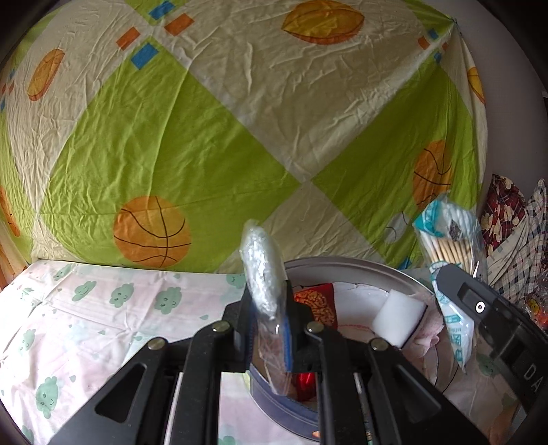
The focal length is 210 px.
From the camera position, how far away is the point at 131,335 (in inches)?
8.41

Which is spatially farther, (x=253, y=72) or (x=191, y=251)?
(x=191, y=251)

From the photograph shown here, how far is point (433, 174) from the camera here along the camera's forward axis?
32.7 centimetres

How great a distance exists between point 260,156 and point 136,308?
0.298 metres

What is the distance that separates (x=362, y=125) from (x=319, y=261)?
23.0 centimetres

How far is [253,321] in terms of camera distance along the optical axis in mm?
87

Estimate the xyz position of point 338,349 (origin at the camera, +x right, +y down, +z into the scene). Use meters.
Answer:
(0.026, 0.043, 0.066)

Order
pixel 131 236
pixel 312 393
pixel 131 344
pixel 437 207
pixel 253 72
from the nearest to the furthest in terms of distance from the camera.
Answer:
1. pixel 437 207
2. pixel 312 393
3. pixel 131 344
4. pixel 253 72
5. pixel 131 236

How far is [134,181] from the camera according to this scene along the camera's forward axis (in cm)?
26.0

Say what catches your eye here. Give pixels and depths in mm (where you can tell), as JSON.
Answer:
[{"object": "round tin", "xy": [360, 265], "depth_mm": 319}, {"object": "clear plastic packet", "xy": [261, 274]}, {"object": "red pouch", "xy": [316, 304]}]

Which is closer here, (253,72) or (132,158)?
(253,72)

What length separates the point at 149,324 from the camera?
0.241m

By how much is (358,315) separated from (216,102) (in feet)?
1.201

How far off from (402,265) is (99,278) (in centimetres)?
66.4

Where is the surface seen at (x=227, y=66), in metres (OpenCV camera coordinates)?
(-0.055, -0.230, 0.215)

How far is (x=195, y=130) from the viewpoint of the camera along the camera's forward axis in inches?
9.75

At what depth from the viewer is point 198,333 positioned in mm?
75

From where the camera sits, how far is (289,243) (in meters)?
0.373
